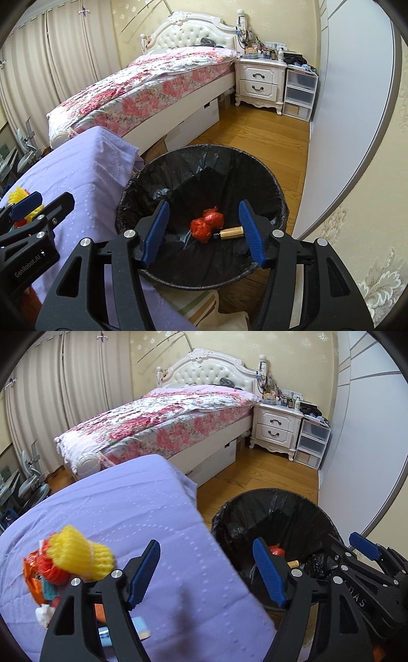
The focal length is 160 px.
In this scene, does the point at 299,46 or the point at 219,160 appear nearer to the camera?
the point at 219,160

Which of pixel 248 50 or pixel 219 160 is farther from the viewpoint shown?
pixel 248 50

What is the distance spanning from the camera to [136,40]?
2095mm

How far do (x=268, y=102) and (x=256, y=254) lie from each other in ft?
5.461

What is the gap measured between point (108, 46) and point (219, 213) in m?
3.353

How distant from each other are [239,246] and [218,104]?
1324mm

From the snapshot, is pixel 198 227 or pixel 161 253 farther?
pixel 198 227

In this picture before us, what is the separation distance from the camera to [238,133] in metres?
1.295

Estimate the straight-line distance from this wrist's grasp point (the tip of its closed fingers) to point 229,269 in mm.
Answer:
139

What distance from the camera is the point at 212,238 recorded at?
30.0 centimetres

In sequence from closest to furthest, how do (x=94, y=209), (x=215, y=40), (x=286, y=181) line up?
(x=94, y=209)
(x=286, y=181)
(x=215, y=40)

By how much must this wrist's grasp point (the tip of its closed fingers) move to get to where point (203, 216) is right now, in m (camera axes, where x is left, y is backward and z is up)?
(0.002, -0.187, -0.072)

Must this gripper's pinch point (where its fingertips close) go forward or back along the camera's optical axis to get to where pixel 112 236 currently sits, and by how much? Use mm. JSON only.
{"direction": "forward", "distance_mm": 39}

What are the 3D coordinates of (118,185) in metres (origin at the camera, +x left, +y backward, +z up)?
(0.166, -0.269, -0.040)

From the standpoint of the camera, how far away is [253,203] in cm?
28.2

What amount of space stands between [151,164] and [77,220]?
0.191m

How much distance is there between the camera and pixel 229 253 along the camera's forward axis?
260 millimetres

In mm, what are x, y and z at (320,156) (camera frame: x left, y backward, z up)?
(-569, -624, 37)

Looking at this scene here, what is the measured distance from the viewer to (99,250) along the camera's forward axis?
61 mm

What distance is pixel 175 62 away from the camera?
1.025 metres

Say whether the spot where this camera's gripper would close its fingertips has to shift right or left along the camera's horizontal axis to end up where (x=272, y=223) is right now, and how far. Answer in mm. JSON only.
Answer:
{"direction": "right", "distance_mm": 96}

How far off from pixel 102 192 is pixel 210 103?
48.86 inches

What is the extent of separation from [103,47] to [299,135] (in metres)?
3.373

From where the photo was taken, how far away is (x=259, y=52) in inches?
52.04

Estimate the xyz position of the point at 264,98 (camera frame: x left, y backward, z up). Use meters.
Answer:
(-0.615, -1.430, 0.674)

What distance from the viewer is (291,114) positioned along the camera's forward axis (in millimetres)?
1418

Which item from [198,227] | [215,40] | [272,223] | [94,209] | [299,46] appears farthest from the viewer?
[215,40]
